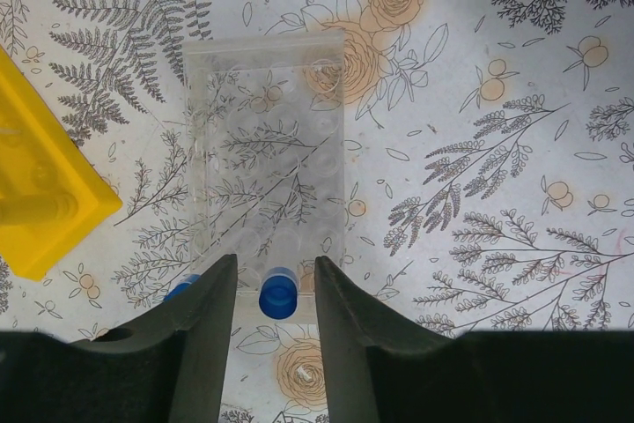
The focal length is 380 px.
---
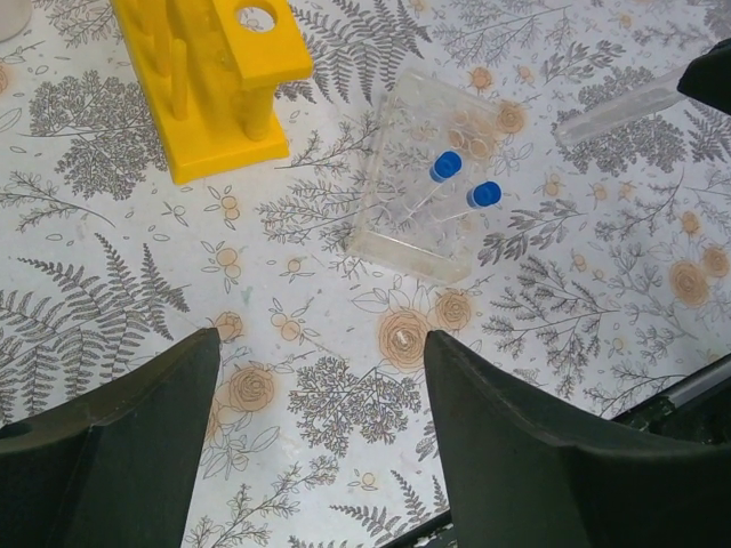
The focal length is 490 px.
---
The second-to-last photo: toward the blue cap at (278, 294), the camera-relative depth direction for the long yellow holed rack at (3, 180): closer
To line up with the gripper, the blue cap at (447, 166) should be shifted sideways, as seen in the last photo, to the left.
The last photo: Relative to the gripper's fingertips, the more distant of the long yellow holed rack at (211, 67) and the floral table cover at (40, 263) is the long yellow holed rack.
